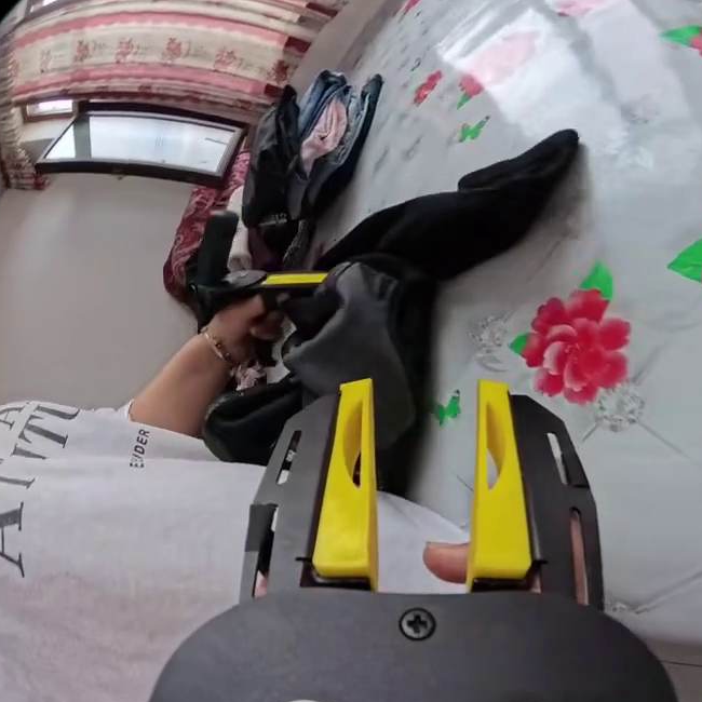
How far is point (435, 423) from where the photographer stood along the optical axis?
258 mm

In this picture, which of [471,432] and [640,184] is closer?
[640,184]

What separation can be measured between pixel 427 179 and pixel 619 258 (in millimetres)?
271

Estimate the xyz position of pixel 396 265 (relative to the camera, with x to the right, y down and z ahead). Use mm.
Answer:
(39, -78, 270)

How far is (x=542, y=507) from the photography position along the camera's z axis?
5.8 centimetres

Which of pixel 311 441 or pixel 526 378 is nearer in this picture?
pixel 311 441

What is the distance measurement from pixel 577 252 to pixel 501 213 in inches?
2.56

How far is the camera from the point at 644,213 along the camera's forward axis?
11.6 cm

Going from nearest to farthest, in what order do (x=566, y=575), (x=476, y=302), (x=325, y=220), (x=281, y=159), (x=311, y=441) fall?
1. (x=566, y=575)
2. (x=311, y=441)
3. (x=476, y=302)
4. (x=281, y=159)
5. (x=325, y=220)

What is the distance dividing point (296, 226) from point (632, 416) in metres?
0.840

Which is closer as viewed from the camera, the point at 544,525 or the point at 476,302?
the point at 544,525

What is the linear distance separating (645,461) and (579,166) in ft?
0.670

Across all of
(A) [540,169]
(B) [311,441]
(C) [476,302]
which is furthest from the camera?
(C) [476,302]

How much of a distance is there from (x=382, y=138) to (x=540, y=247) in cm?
46.8

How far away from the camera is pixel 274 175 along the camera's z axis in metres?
0.543

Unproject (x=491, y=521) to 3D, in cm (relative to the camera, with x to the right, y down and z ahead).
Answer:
(3.2, 4.0, 5.8)

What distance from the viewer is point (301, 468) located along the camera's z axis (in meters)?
0.082

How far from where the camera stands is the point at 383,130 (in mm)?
516

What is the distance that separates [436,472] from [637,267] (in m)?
0.220

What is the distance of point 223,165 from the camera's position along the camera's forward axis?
1.571 m

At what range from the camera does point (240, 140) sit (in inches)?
63.62

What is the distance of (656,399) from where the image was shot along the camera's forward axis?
100 millimetres

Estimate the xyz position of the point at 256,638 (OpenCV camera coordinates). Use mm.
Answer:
(-20, 50, 38)
